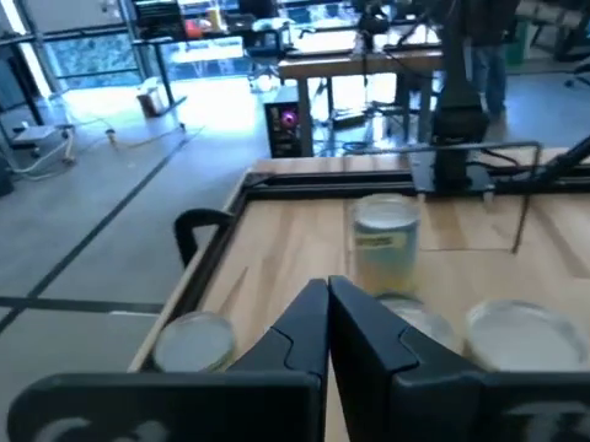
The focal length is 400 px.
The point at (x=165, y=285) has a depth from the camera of 190.6 cm.
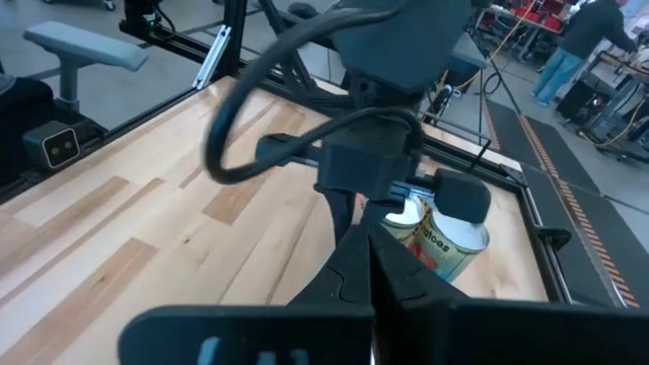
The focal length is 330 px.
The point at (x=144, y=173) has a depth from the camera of 47.7 cm.
